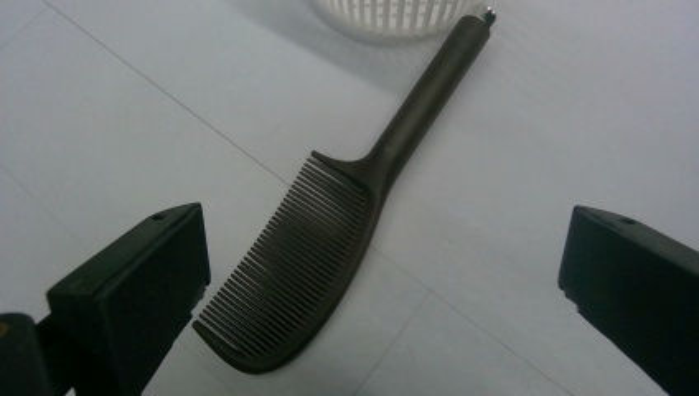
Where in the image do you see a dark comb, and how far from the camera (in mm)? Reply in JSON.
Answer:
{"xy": [330, 230], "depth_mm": 175}

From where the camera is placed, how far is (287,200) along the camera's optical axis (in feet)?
0.608

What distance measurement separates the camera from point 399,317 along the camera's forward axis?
0.547 ft

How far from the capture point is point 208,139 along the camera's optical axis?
0.661 feet

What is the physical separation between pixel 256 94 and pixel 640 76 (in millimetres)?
210

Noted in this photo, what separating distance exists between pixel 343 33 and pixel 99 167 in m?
0.161

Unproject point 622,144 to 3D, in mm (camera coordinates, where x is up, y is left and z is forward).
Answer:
(27, -139, 180)

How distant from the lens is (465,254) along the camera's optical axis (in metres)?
0.172

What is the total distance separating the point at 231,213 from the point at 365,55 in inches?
4.61

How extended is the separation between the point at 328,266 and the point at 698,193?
18.0 centimetres

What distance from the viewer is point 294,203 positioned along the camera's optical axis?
18.4cm

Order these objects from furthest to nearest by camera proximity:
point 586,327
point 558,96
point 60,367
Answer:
1. point 558,96
2. point 586,327
3. point 60,367

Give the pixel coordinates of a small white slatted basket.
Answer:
[389,15]

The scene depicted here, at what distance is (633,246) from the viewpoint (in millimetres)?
71

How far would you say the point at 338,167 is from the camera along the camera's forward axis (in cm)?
18.0

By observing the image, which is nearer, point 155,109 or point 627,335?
point 627,335

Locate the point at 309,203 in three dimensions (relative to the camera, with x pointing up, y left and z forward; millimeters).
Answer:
(-3, 20, 182)

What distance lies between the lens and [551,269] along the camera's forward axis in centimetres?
16.7

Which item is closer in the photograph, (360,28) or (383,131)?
(383,131)
